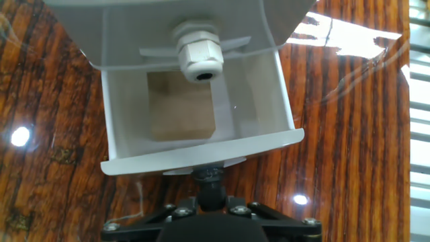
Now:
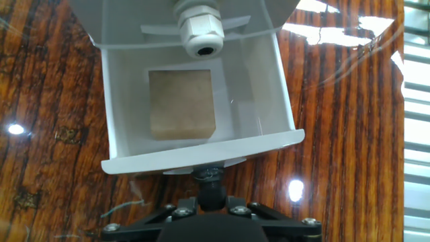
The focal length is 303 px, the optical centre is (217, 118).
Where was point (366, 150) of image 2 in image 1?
[370, 172]
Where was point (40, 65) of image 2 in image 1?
[37, 83]
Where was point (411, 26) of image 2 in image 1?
[417, 44]
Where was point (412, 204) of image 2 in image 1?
[419, 229]
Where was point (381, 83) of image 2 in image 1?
[386, 102]
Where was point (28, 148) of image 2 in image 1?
[22, 168]
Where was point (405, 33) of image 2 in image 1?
[411, 51]
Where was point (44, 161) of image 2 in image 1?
[37, 182]
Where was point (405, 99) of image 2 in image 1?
[410, 119]
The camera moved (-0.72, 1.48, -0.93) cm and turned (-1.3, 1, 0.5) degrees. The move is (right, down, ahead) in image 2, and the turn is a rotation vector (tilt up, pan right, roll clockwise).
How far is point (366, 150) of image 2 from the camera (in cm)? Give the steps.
In image 1: (370, 172)
Lens distortion: small
With the camera's turn undone = (370, 172) rotated by (1.3, -1, -0.5) degrees = (363, 163)
Shift in y = 163 − 150 = 13 px
Pixels from centre = 163 − 118 = 45 px
Depth = (focal length × move down − pixels from centre × move ahead) ÷ shift = (303 × 1.48 − 45 × (-0.93)) ÷ 13 = (448.44 − (-41.85)) ÷ 13 = 490.29 ÷ 13 = 37.7 cm
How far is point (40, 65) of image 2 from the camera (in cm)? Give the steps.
In image 1: (37, 83)
Lens distortion: small
With the camera's turn undone = (37, 83) rotated by (1.3, -1, -0.5) degrees = (29, 77)
Shift in y = 77 − 65 = 12 px
Pixels from centre = 77 − 118 = -41 px
Depth = (focal length × move down − pixels from centre × move ahead) ÷ shift = (303 × 1.48 − (-41) × (-0.93)) ÷ 12 = (448.44 − 38.13) ÷ 12 = 410.31 ÷ 12 = 34.2 cm
